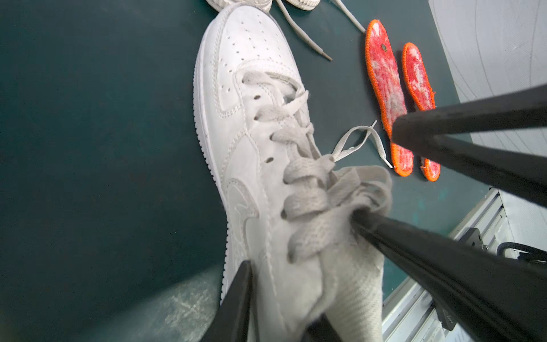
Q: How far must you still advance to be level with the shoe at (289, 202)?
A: 0.6 cm forward.
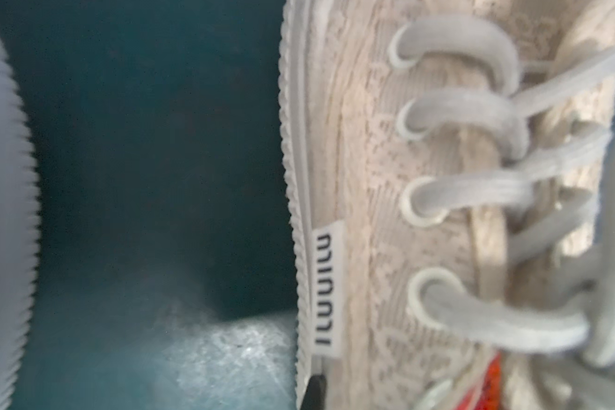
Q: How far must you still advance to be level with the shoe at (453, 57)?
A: 2.8 cm forward.
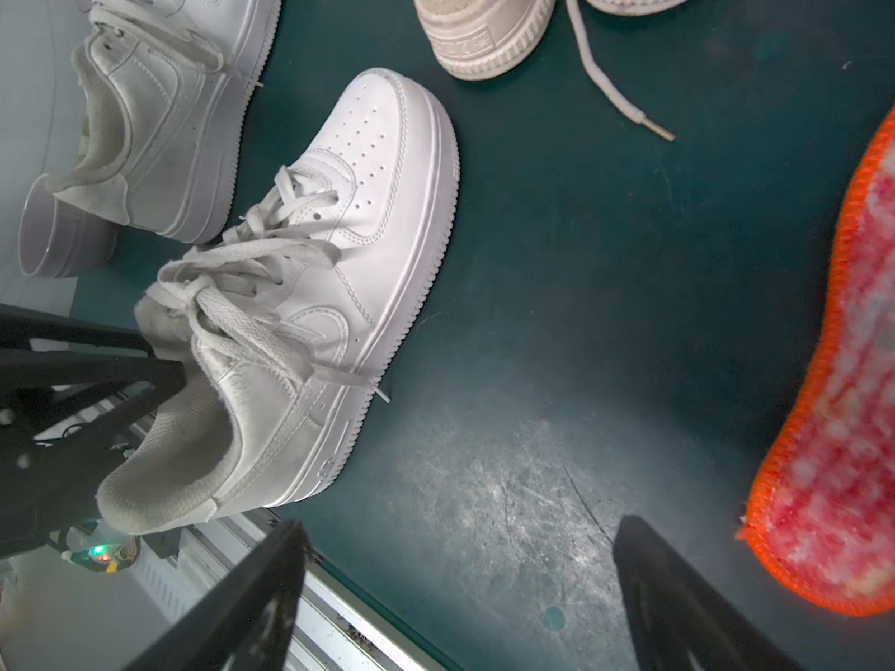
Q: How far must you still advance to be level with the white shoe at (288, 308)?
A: 13.1 cm forward.
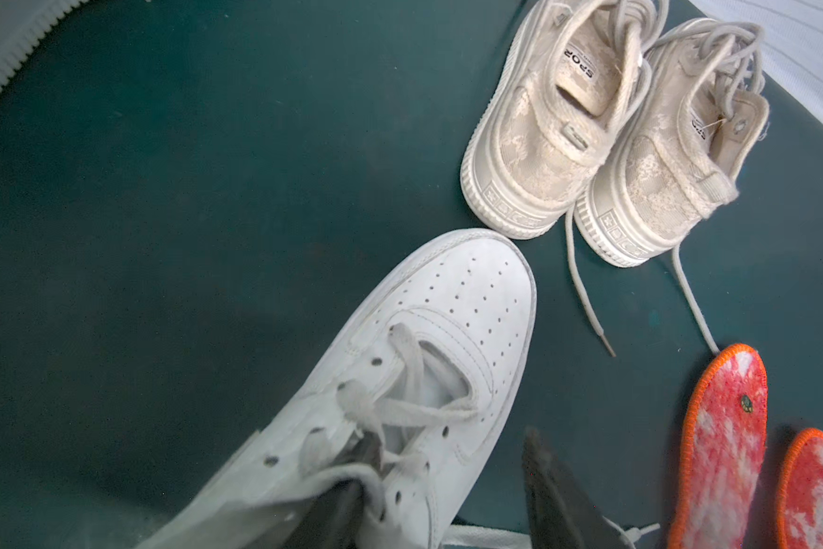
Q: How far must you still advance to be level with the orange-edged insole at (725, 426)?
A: 10.7 cm forward.
